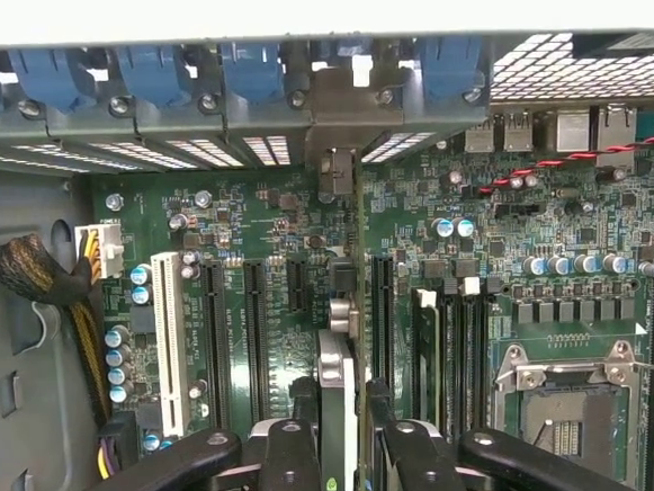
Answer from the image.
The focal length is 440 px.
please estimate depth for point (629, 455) 0.234 m
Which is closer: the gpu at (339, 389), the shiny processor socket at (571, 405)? the gpu
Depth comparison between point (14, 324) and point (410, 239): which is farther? point (410, 239)
